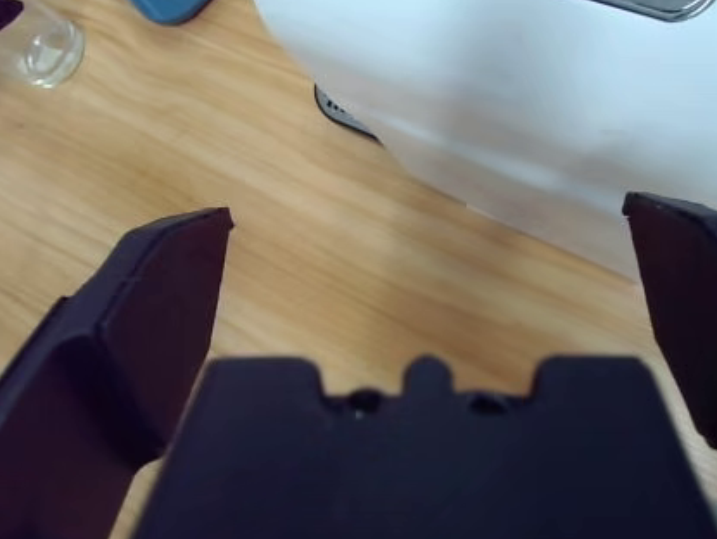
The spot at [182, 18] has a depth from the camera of 44 centimeters.
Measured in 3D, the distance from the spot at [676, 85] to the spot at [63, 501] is 15 centimeters.
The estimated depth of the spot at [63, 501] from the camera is 8 centimeters.
